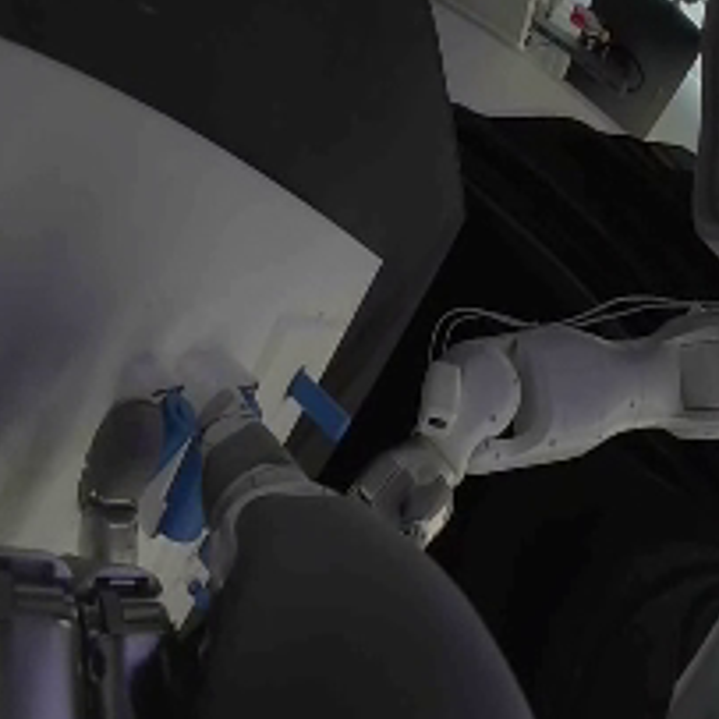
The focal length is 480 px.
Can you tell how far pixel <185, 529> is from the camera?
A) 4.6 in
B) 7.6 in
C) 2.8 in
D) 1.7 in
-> B) 7.6 in
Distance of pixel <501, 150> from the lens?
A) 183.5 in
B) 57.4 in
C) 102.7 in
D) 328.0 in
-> B) 57.4 in
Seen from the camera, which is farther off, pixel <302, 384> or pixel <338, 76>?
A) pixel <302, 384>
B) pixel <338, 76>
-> A) pixel <302, 384>
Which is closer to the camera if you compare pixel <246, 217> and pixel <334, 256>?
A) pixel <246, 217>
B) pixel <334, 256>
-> A) pixel <246, 217>
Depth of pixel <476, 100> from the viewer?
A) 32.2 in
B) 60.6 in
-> B) 60.6 in
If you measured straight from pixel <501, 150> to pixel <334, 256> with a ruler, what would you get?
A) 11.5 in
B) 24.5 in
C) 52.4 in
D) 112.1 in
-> C) 52.4 in
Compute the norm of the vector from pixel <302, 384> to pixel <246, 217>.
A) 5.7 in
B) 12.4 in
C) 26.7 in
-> A) 5.7 in
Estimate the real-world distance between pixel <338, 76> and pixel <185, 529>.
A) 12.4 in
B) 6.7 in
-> B) 6.7 in
